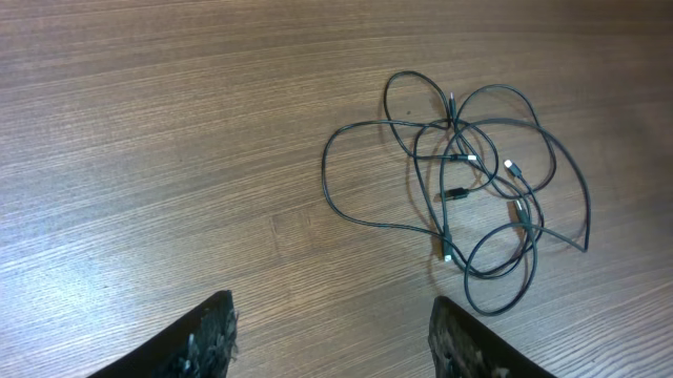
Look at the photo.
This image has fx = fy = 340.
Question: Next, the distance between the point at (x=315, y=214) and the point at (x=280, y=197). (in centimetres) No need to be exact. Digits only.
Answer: 4

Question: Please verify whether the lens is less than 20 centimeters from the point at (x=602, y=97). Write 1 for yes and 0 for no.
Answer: 0

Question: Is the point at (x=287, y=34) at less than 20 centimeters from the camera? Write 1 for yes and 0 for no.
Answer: 0

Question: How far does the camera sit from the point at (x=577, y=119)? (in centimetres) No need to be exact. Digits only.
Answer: 49

